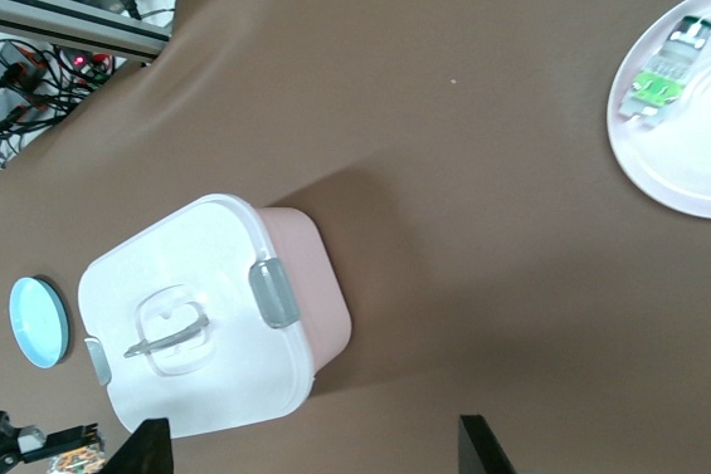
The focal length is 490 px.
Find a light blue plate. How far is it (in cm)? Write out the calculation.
Position in the image: (38, 318)
Edges: (25, 277), (52, 366)
Size in pixels = √((52 − 25)² + (366 − 277)²) = 93 px
True size ≈ 18.4 cm
Depth = focal length × true size / size in pixels = 490 × 18.4 / 93 = 96.9 cm
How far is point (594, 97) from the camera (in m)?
0.44
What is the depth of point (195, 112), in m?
0.69
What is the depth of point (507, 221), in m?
0.50
